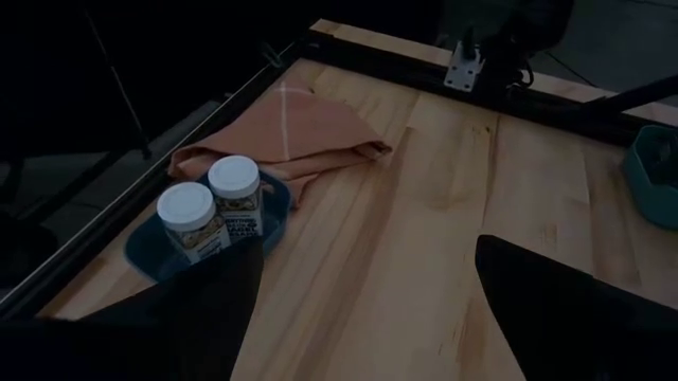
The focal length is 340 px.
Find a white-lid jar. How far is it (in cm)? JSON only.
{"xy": [194, 222], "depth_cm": 28.1}
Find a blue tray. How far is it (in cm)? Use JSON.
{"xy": [154, 257], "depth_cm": 34.6}
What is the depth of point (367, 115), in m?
0.573
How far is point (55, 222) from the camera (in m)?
1.375
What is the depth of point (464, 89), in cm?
61.4
